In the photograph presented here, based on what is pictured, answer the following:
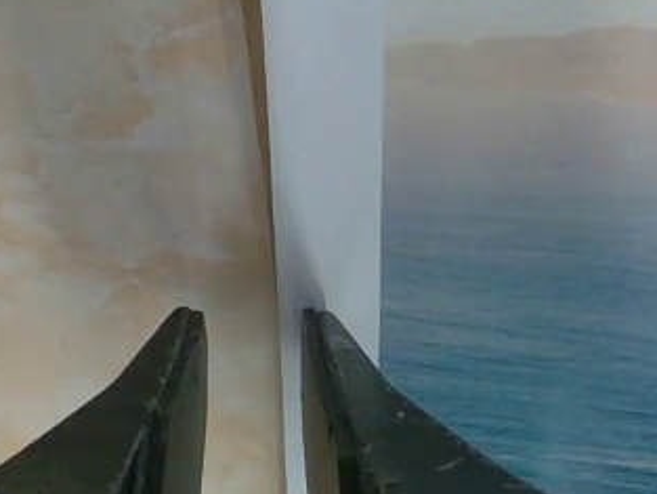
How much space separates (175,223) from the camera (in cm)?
14.7

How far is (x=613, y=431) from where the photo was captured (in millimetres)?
154

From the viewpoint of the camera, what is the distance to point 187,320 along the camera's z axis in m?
0.136

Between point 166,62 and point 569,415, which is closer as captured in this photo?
point 166,62

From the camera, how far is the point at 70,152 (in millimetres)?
143

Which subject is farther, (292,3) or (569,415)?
(569,415)

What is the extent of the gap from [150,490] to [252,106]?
0.228 ft

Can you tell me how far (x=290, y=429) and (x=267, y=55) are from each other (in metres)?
0.071

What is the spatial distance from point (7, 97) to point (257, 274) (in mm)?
49

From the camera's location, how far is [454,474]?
8.3 cm

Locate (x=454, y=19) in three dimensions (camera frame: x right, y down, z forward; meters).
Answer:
(0.017, -0.031, 0.123)

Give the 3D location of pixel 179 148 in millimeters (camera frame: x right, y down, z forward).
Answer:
(-24, -15, 140)

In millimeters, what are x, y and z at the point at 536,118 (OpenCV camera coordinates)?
(29, -18, 129)

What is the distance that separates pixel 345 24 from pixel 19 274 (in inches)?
2.95

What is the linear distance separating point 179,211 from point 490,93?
5.2 cm

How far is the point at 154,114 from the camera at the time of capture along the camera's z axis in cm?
13.8

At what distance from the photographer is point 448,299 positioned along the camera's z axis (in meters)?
0.146

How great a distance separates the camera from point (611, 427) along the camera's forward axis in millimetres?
154

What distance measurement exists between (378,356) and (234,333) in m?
0.025

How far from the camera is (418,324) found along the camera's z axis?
0.149 meters
